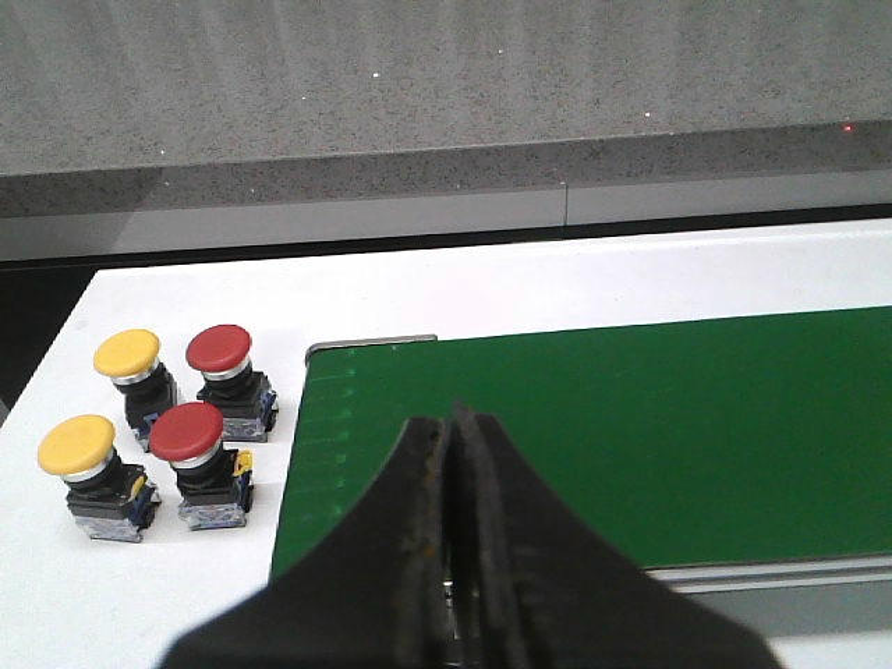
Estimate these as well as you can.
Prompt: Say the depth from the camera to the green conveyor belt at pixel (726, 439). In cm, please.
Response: The green conveyor belt at pixel (726, 439) sits about 33.7 centimetres away.

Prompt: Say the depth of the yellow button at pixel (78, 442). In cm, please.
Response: The yellow button at pixel (78, 442) sits about 35.7 centimetres away.

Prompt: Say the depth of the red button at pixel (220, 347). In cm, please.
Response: The red button at pixel (220, 347) sits about 40.7 centimetres away.

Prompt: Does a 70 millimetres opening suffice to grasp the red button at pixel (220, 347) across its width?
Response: Yes.

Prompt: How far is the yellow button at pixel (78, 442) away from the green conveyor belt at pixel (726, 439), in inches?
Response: Best guess: 12.9 inches.

